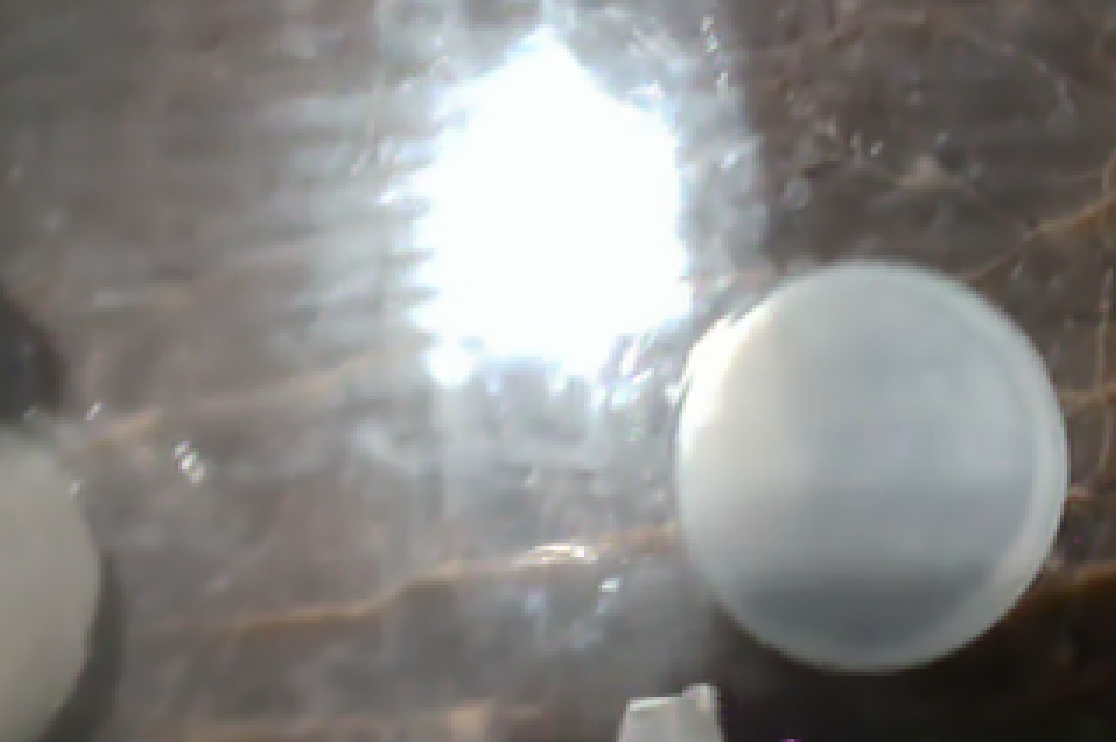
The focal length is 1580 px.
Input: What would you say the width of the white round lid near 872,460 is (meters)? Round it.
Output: The white round lid near 872,460 is roughly 0.06 m across.
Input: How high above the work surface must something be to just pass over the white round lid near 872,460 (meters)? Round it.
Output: The top of the white round lid near 872,460 is 0.02 m above the work surface.
